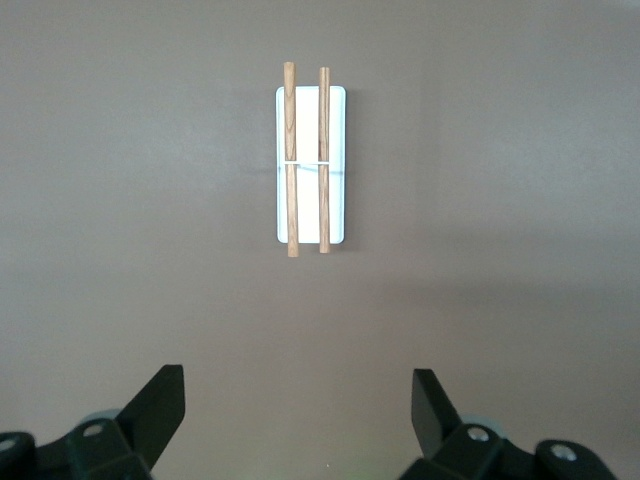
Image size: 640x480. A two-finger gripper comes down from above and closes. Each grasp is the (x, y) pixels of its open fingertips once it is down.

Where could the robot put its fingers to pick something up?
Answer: [[279, 165], [307, 164]]

